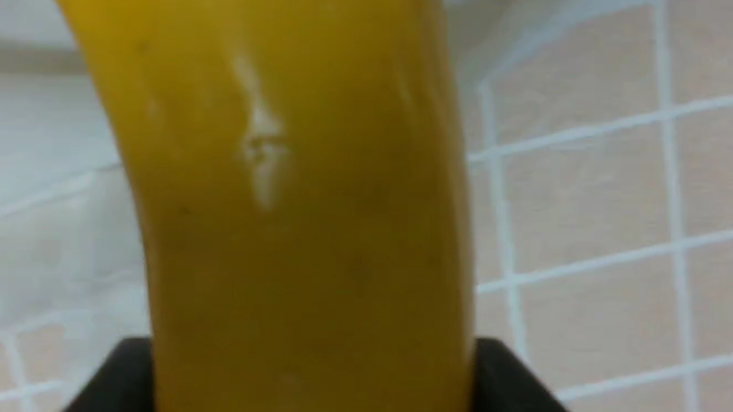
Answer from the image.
(1) Need depth of the surface at (x=669, y=107) from the camera.
[A] 275mm
[B] 160mm
[C] 474mm
Solution: [A]
(2) Need depth of the surface at (x=682, y=224) from the camera.
[A] 940mm
[B] 519mm
[C] 1704mm
[D] 286mm
Solution: [D]
(3) Need depth of the banana at (x=260, y=120) from the camera.
[A] 49mm
[B] 131mm
[C] 213mm
[D] 80mm
Solution: [D]
(4) Need depth of the surface at (x=553, y=387) from the camera.
[A] 583mm
[B] 152mm
[C] 297mm
[D] 1142mm
Solution: [C]
(5) Need depth of the surface at (x=696, y=97) from the camera.
[A] 148mm
[B] 275mm
[C] 511mm
Solution: [B]
